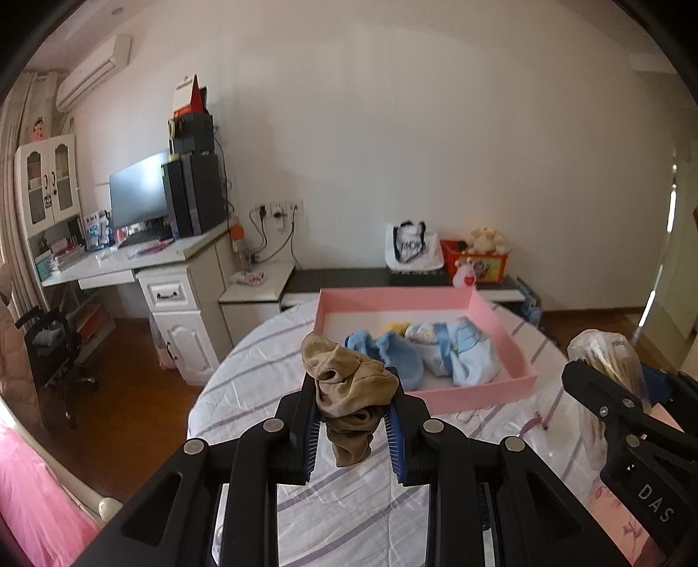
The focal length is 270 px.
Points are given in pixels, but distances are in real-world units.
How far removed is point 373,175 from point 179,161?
38.38 inches

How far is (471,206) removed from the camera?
139.2 cm

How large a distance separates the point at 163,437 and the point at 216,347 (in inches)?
22.21

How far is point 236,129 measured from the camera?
1183 mm

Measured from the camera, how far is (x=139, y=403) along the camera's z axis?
3.862ft

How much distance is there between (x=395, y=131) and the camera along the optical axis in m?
1.21

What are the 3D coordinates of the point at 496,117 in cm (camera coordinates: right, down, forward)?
(77.9, -103.0, 111.1)

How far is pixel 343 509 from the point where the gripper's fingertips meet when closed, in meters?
0.20

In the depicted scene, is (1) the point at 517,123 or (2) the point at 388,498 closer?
(2) the point at 388,498

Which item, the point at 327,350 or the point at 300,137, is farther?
the point at 300,137

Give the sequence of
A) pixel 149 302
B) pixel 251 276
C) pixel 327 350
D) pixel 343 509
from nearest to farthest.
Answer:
pixel 327 350 → pixel 343 509 → pixel 149 302 → pixel 251 276

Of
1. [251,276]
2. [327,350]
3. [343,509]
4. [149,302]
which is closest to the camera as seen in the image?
[327,350]

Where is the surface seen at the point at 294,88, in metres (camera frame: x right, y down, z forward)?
(-0.309, -1.124, 1.081)

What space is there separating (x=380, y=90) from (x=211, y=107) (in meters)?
0.94

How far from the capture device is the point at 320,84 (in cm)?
107.3

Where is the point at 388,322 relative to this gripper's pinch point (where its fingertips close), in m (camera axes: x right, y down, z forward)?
(0.065, -0.004, 0.393)

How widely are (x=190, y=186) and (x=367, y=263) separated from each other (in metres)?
1.04

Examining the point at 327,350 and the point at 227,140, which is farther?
the point at 227,140

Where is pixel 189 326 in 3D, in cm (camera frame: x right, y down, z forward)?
(-76.8, 9.8, 113.5)

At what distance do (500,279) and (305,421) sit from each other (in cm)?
157.8

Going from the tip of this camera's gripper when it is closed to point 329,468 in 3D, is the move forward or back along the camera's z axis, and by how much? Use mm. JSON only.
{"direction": "forward", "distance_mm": 140}

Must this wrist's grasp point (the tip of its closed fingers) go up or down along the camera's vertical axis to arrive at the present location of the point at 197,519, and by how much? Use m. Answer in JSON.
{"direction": "down", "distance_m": 0.018}

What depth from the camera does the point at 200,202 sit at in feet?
3.62

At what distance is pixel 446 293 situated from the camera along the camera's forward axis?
0.54m

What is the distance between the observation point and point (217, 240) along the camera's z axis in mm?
1242

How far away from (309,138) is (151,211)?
3.340 ft

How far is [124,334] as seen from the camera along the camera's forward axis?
1.72 metres
